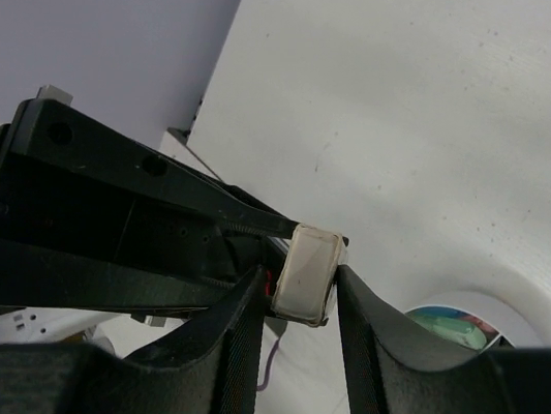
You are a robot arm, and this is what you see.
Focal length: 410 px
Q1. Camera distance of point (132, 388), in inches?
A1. Around 1.7 in.

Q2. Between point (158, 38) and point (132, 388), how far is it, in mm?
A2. I get 673 mm.

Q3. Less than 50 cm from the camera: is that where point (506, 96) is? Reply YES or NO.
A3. YES

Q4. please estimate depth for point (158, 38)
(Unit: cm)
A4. About 63.6 cm.

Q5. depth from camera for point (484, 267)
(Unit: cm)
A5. About 41.0 cm.

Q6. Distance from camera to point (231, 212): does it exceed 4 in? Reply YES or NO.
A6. YES

